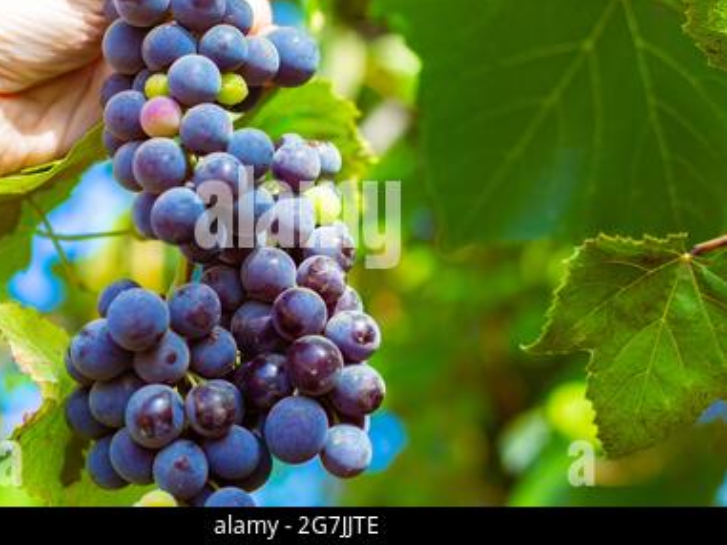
the single grape seen at (x=296, y=429) width ... 1.6 cm
point-to-point distance the single grape seen at (x=296, y=429)–the green leaf seen at (x=48, y=422) ... 7.6 cm
the single grape seen at (x=296, y=429) camera range ... 44.3 cm
